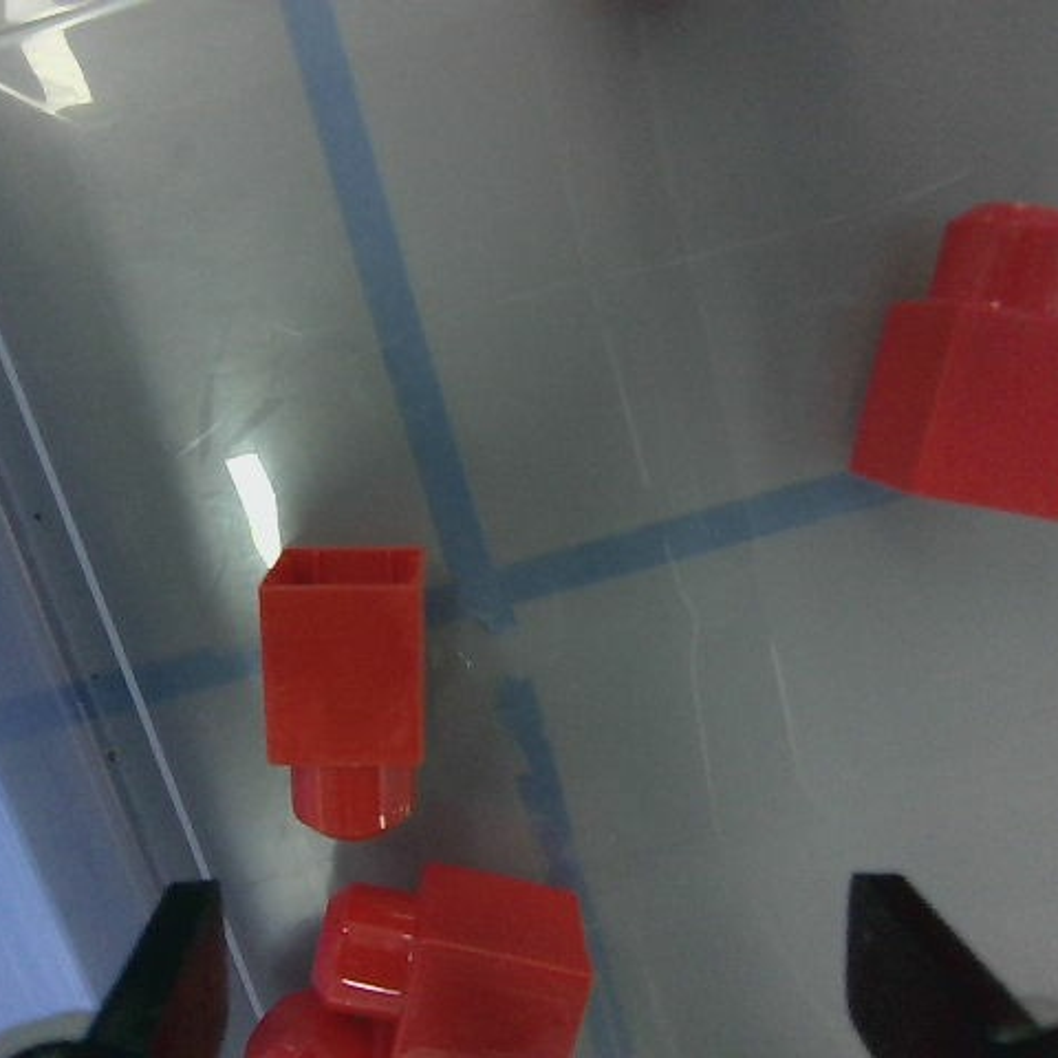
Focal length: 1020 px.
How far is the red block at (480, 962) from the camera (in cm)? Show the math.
Real size: about 5.8 cm
Opposite edges: (316, 962), (589, 962)
Apparent size = 589 - 316 = 273 px
Depth = focal length * real size / apparent size = 1020 * 5.8 / 273 = 21.7 cm
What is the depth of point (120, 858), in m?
0.24
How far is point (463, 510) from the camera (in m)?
0.23
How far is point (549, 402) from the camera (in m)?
0.22
